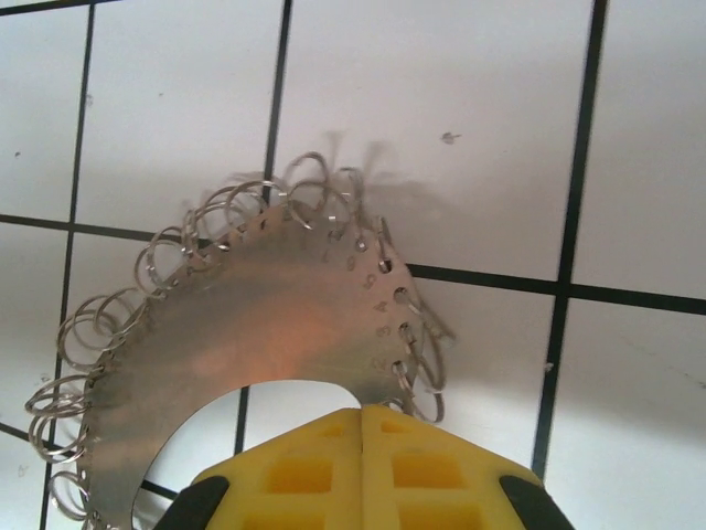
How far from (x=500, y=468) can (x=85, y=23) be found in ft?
0.77

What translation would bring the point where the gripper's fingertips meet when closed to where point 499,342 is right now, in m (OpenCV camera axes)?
(0.041, -0.013, 0.035)

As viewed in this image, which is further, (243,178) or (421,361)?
(243,178)

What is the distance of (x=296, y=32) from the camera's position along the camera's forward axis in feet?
0.50

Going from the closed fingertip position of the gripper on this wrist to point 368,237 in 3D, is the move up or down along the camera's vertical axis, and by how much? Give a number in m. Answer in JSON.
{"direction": "up", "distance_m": 0.044}

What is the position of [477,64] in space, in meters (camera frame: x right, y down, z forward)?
(0.038, -0.062, 0.131)

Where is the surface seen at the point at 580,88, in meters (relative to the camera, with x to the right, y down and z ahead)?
(0.064, -0.050, 0.121)

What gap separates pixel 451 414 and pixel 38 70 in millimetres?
235

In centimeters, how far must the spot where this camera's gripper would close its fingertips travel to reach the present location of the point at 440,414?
4.8

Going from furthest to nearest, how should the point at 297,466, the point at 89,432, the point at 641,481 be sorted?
1. the point at 89,432
2. the point at 641,481
3. the point at 297,466

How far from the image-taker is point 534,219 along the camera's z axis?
12.5 centimetres

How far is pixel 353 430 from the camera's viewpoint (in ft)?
0.26

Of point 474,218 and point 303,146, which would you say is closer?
point 474,218

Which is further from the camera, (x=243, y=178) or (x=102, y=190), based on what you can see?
(x=102, y=190)

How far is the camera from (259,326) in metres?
0.15

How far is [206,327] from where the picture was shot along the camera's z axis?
15.4 centimetres

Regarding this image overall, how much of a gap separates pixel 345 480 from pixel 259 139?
0.417 ft

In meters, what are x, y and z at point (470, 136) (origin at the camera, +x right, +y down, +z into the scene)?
(0.036, -0.040, 0.131)

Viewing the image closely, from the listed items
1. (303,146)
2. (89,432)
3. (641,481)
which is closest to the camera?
(641,481)

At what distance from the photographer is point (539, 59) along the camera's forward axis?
124 millimetres

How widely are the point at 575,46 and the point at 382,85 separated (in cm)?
5.7

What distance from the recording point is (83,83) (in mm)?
191

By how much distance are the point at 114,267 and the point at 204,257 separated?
54 mm

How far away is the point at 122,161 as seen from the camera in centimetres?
18.2

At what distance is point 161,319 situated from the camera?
0.527 ft

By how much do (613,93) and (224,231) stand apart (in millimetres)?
131

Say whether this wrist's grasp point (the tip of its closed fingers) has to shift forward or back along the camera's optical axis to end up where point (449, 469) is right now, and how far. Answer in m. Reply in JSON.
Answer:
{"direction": "back", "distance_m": 0.024}
